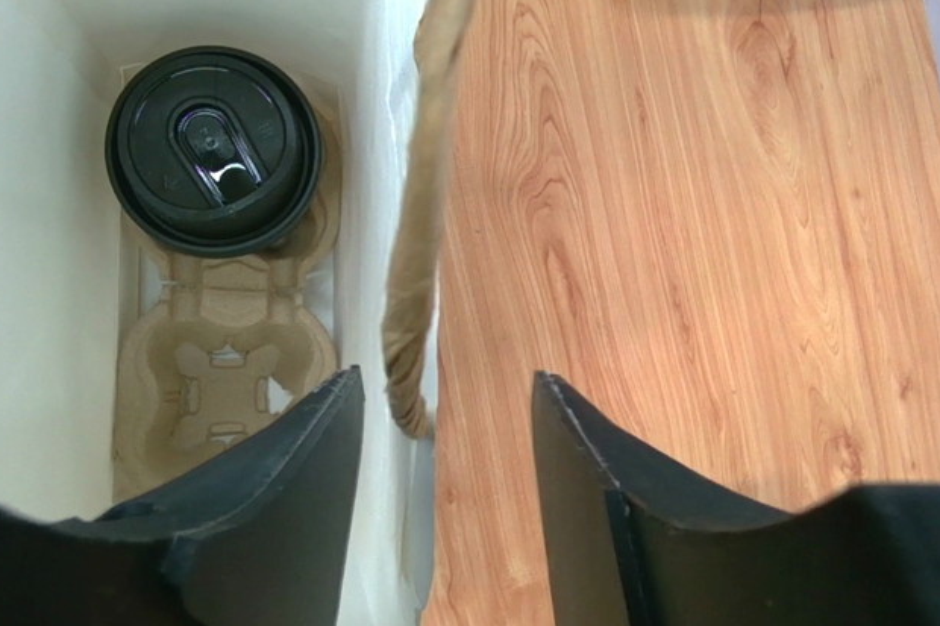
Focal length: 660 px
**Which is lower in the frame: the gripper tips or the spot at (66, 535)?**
the spot at (66, 535)

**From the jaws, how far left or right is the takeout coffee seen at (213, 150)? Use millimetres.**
left 94 mm

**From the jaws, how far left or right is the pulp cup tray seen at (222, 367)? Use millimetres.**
left 118 mm

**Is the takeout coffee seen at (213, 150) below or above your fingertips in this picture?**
above

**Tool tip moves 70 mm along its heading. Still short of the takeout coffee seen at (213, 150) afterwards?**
yes

